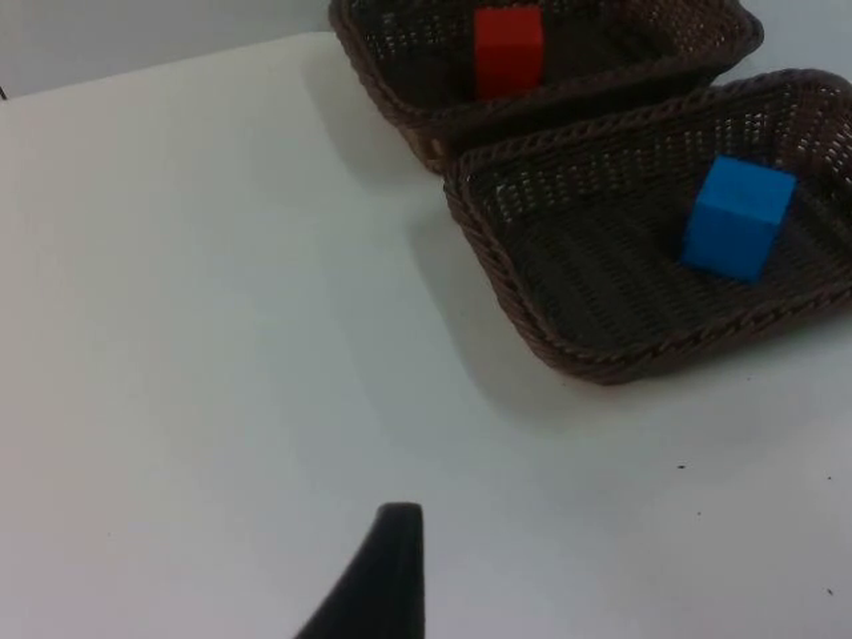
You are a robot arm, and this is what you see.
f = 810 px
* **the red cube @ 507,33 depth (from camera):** 59.9 cm.
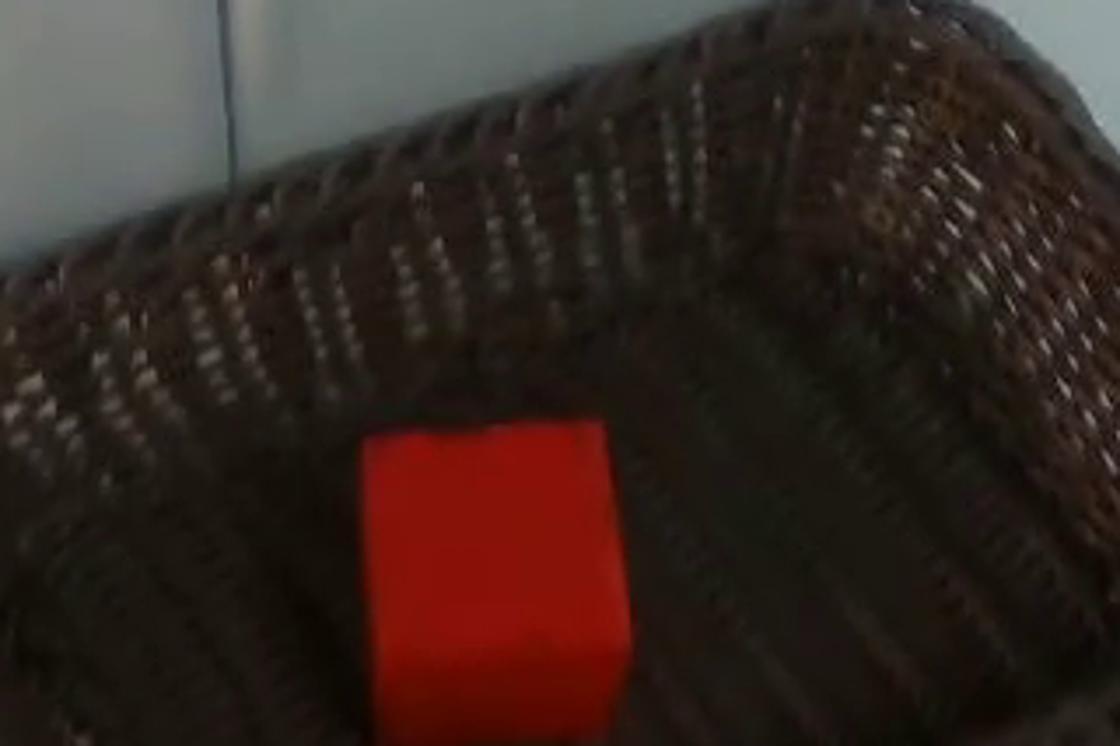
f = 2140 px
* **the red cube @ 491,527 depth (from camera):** 41.7 cm.
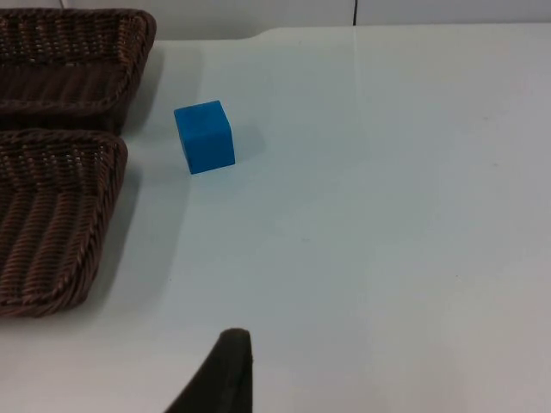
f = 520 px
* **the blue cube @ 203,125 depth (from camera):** 52.2 cm.
